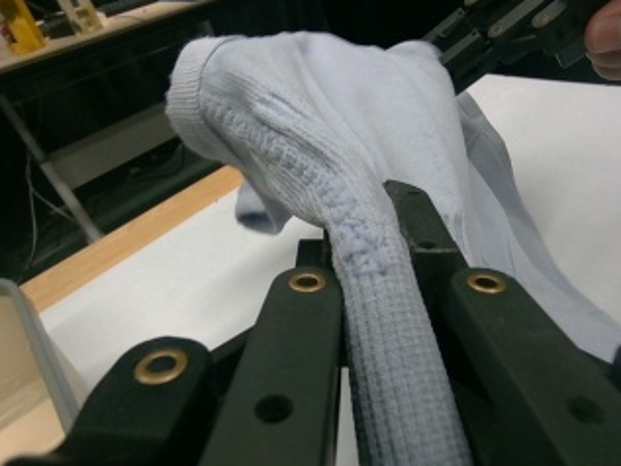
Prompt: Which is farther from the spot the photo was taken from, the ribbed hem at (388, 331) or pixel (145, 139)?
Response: Pixel (145, 139).

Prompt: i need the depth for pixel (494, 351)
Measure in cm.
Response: 5.9 centimeters.

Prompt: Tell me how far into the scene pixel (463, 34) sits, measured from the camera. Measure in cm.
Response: 23.3 centimeters.

